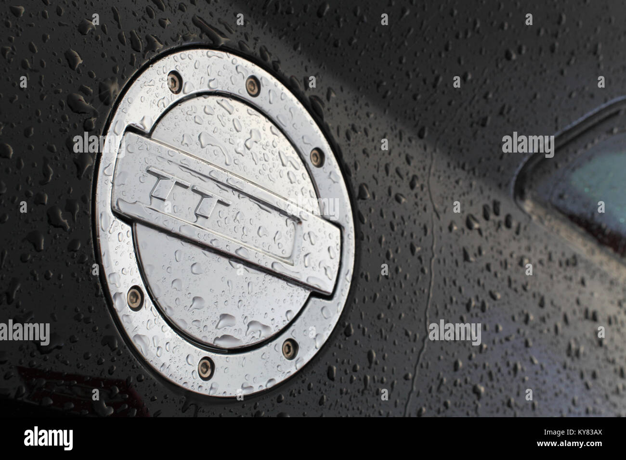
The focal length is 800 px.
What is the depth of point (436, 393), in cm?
47.1
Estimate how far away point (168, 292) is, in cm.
37.0
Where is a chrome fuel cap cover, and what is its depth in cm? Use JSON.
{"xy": [222, 224], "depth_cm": 38.7}
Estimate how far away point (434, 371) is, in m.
0.473
